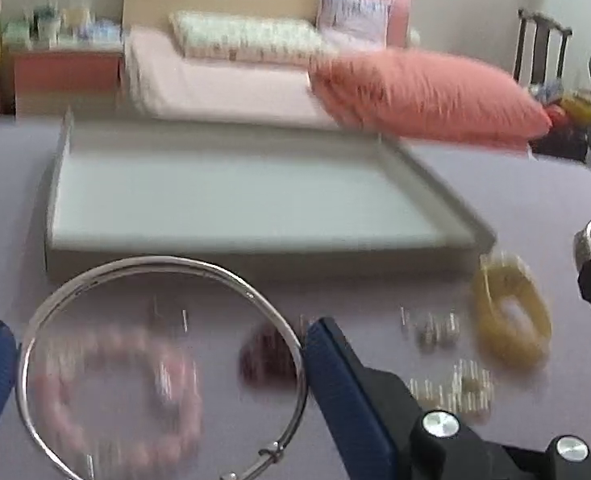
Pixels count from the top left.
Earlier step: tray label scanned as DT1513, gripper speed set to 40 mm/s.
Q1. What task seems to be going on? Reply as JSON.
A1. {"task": "handling jewelry on a table, possibly to sort it into the tray"}

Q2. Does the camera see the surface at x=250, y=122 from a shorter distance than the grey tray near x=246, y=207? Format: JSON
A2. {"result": false}

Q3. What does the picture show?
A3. A gripper with a metal ring in view is over a table with a white tray and several pieces of jewelry, with a bed and pillows in the background.

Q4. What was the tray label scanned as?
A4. The tray label was scanned as DT1513.

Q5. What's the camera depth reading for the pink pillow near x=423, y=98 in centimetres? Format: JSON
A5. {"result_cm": 133.8}

